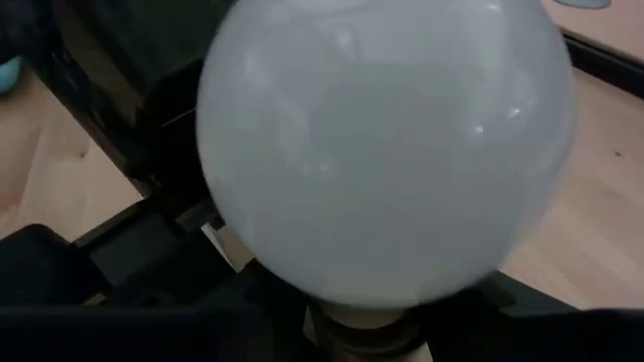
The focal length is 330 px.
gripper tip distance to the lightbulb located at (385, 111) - 64 mm
